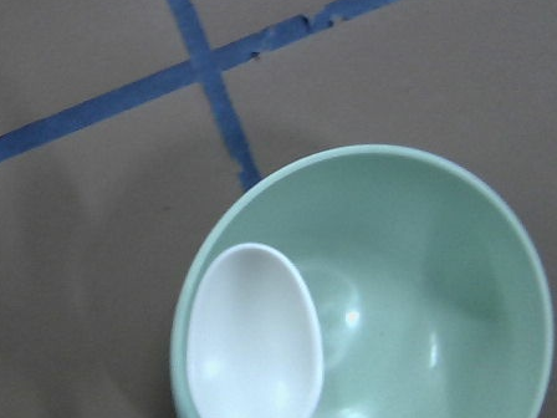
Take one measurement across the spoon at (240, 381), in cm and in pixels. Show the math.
Actual span ≈ 3.6 cm
Edges: (188, 381), (321, 381)
Span in the image = 321 − 188 = 133 px
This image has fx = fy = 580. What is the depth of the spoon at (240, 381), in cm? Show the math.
Distance from the camera = focal length × actual span ÷ span in the image = 580 × 3.6 ÷ 133 = 15.7 cm
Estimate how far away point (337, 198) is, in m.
0.220
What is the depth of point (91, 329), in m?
0.239
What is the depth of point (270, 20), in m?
0.248
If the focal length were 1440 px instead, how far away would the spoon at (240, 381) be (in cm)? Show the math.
Distance from the camera = focal length × actual span ÷ span in the image = 1440 × 3.6 ÷ 133 = 39.0 cm
